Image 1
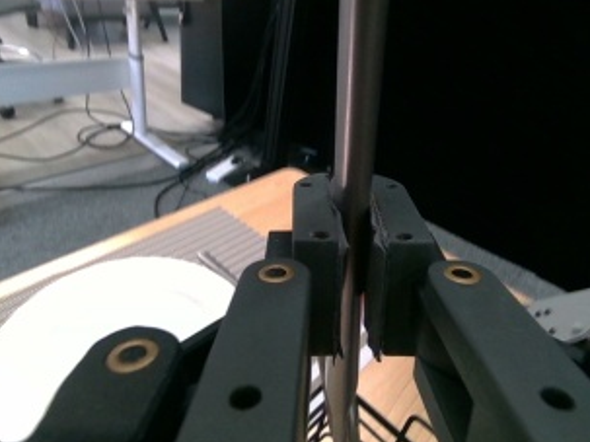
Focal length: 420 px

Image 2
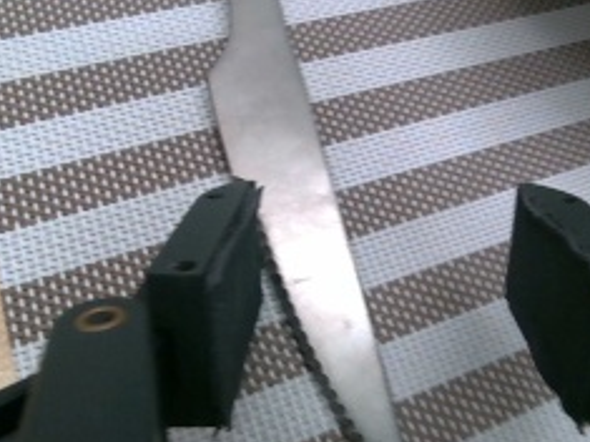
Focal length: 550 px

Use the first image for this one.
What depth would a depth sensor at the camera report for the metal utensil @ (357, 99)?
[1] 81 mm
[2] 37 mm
1
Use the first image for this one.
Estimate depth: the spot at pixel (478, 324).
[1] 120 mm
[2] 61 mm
2
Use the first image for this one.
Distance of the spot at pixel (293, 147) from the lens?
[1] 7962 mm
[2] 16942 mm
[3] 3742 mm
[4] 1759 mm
4
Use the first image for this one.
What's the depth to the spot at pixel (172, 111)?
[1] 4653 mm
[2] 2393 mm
2
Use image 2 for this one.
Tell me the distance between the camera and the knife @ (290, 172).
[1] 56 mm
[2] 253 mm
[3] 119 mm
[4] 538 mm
3
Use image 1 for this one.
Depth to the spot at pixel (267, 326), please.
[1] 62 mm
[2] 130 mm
1
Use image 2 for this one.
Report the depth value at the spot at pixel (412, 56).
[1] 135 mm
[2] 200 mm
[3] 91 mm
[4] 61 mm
1
